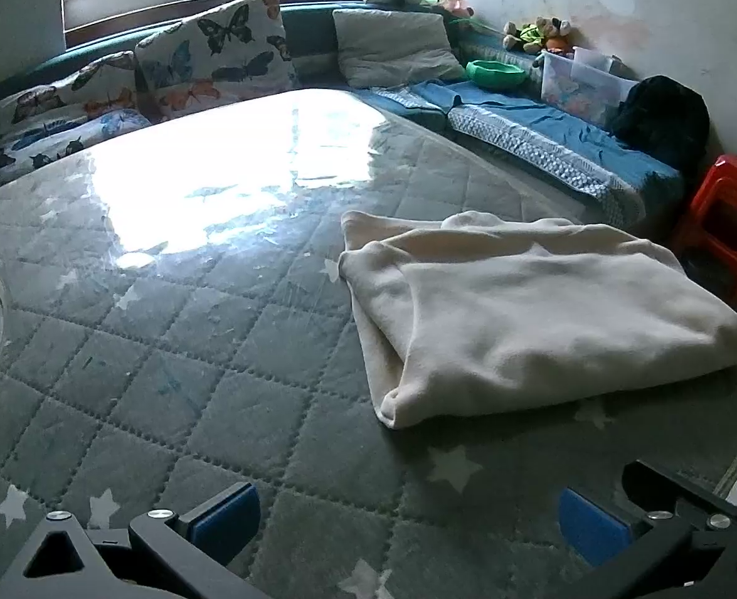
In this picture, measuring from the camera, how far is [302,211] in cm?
37.1

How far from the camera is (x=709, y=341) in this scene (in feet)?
0.777

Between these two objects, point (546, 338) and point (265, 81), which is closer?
point (546, 338)

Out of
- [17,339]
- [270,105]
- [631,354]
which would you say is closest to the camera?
[631,354]

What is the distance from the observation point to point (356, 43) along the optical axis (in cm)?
194.0

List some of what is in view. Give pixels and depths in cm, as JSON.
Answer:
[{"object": "cream garment", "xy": [534, 317], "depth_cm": 24.9}, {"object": "green quilted table", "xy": [170, 373], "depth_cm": 23.7}, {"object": "blue sofa", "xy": [559, 135], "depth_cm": 153.5}]

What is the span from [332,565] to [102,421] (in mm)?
142

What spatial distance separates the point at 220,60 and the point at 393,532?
1.896 meters

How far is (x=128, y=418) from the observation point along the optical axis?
21.3 centimetres

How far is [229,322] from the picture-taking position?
0.878 feet

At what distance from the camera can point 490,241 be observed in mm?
303

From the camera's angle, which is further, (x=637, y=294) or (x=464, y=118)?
(x=464, y=118)

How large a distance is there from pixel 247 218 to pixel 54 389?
0.645 ft

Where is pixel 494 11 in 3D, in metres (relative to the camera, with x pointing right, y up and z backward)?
(0.640, 1.640, -2.173)

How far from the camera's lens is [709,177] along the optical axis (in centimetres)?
128.5

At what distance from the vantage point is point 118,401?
222 millimetres

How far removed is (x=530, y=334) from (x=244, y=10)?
1.923 m

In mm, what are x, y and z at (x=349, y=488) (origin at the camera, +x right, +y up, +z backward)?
(-9, -82, -192)
